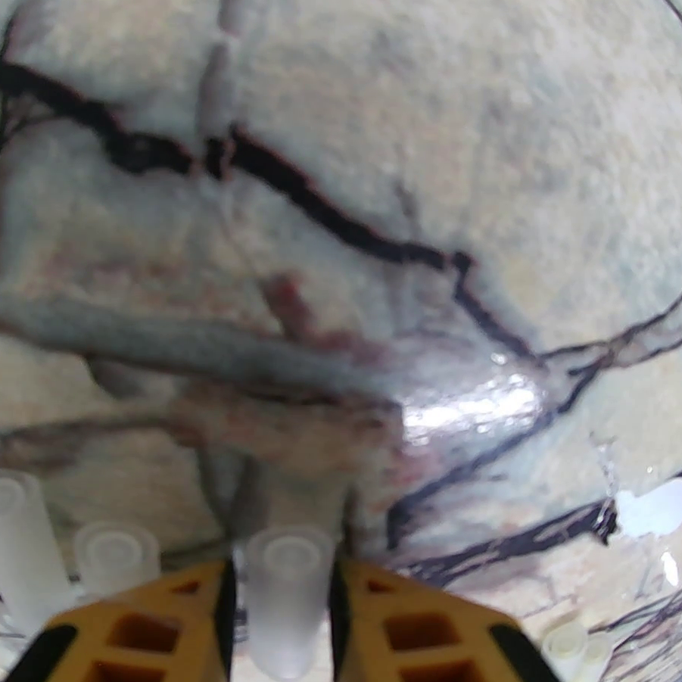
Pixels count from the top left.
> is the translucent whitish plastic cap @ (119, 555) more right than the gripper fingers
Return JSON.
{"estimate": false}
